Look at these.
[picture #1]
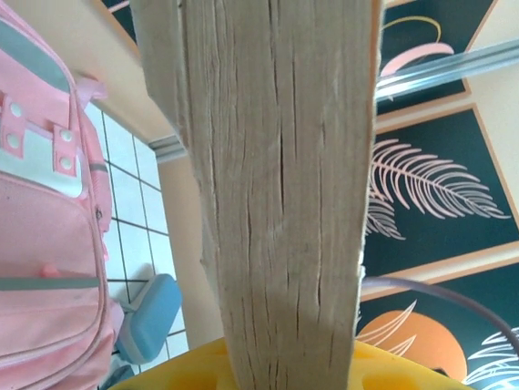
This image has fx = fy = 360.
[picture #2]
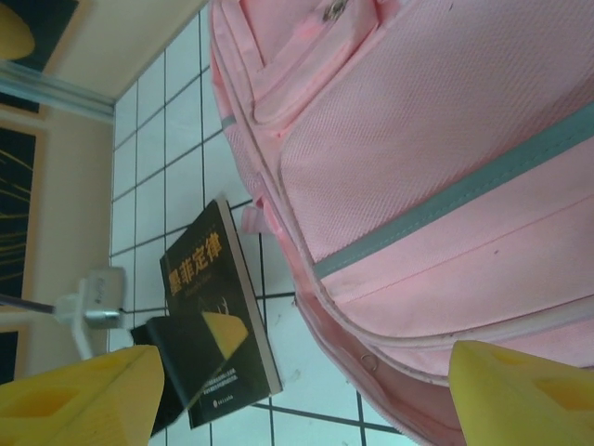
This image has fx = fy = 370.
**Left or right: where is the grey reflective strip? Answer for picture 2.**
Right.

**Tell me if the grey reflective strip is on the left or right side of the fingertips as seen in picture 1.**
Left.

